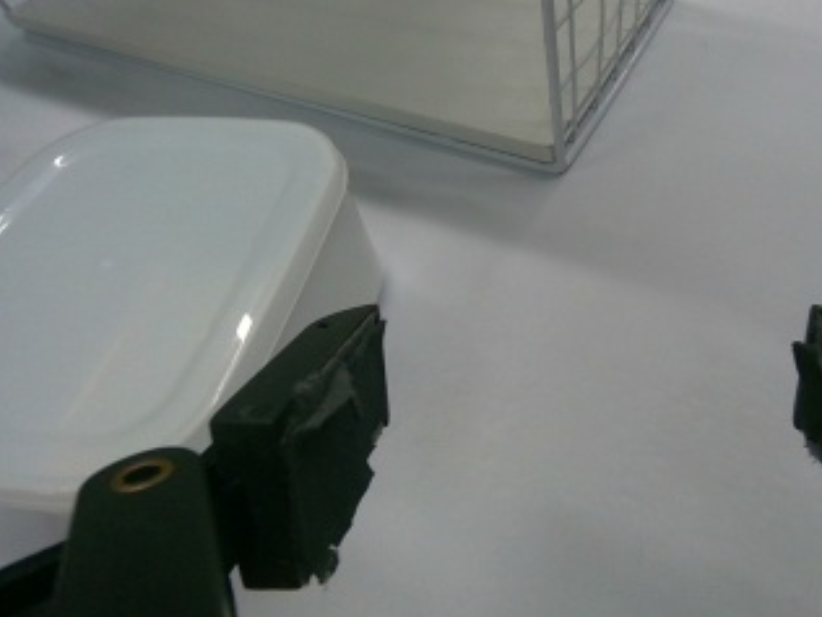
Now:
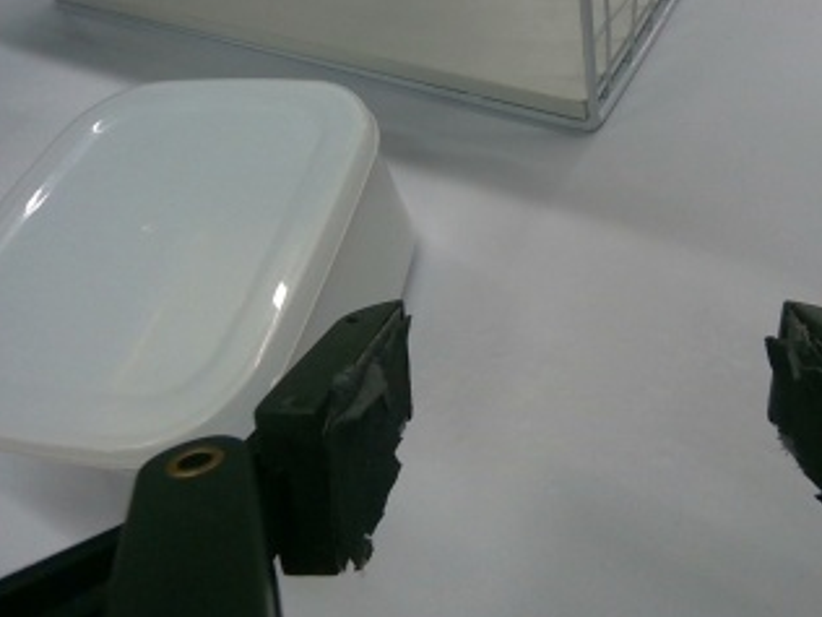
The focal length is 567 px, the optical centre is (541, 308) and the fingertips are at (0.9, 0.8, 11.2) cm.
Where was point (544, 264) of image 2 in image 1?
[510, 302]
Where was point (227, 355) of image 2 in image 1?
[187, 389]
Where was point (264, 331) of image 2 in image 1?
[225, 365]
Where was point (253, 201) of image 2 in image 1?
[219, 235]
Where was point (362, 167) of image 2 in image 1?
[331, 203]
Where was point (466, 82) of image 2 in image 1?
[436, 124]
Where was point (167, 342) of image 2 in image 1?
[124, 377]
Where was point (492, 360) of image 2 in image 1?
[458, 397]
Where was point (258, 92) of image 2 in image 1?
[228, 130]
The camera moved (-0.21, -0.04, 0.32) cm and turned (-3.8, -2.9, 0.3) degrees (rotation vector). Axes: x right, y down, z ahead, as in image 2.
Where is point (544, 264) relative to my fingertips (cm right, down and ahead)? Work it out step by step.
In image 1: (510, 302)
Lens distortion: small
With the camera's turn undone = (510, 302) rotated by (3.8, 2.9, -0.3) degrees = (539, 264)
Shift in x = 539 - 544 = -5 px, too small to triangulate
Estimated depth ~ 21.0 cm
Right of the camera = (x - centre x) * depth / focal length = (544 - 541) * 21.0 / 567 = 0.1 cm
Down from the camera = (y - centre y) * depth / focal length = (264 - 308) * 21.0 / 567 = -1.6 cm
Offset = (right, down, depth) - fingertips = (0.1, -1.6, 21.0) - (0.9, 0.8, 11.2) = (-0.8, -2.4, 9.8) cm
If I closed now, would that point be between the fingertips? no
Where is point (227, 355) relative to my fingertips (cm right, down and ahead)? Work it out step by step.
In image 1: (187, 389)
Lens distortion: small
With the camera's turn undone = (187, 389) rotated by (3.8, 2.9, -0.3) degrees = (228, 351)
Shift in y = 351 - 355 = -4 px, too small to triangulate
Estimated depth ~ 14.2 cm
Right of the camera = (x - centre x) * depth / focal length = (227 - 541) * 14.2 / 567 = -7.9 cm
Down from the camera = (y - centre y) * depth / focal length = (355 - 308) * 14.2 / 567 = 1.2 cm
Offset = (right, down, depth) - fingertips = (-7.9, 1.2, 14.2) - (0.9, 0.8, 11.2) = (-8.8, 0.4, 3.0) cm
If I closed now, would that point be between the fingertips? no
